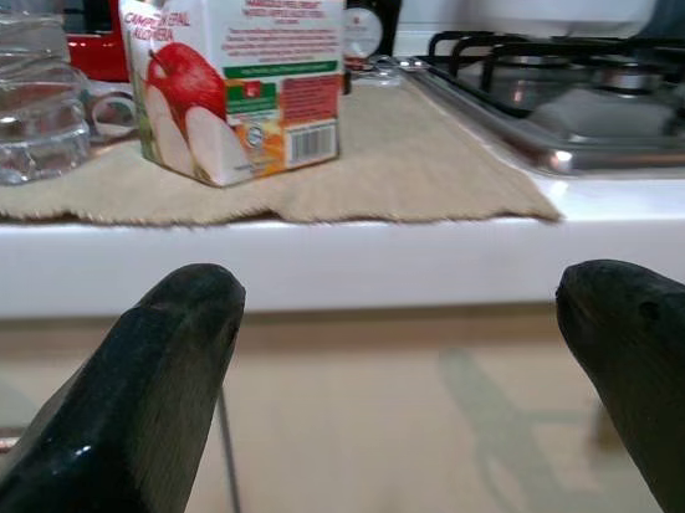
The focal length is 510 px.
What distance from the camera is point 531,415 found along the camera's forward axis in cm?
24.4

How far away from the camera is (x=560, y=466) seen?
0.264 m

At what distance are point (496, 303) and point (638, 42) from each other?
0.446m

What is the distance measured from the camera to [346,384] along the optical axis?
227mm

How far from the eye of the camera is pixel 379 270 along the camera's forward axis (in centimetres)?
18.1

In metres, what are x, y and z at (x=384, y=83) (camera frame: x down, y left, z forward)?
(-0.158, -0.038, 0.448)

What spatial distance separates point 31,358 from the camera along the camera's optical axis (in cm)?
20.5

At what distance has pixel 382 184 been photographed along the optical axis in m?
0.205

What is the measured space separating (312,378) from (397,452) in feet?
0.218

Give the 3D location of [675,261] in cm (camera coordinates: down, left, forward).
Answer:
(0.2, -12.8, 18.7)

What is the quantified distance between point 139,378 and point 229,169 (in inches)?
5.73

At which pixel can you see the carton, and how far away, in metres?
[236,75], 0.184 metres

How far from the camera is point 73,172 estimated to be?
0.690 feet

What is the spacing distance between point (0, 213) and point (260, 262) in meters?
0.091

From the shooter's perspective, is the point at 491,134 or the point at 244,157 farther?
the point at 491,134

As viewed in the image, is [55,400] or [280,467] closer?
[55,400]

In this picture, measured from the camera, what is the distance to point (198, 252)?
6.84 inches

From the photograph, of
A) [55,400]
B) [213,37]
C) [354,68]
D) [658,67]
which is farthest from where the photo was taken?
[354,68]
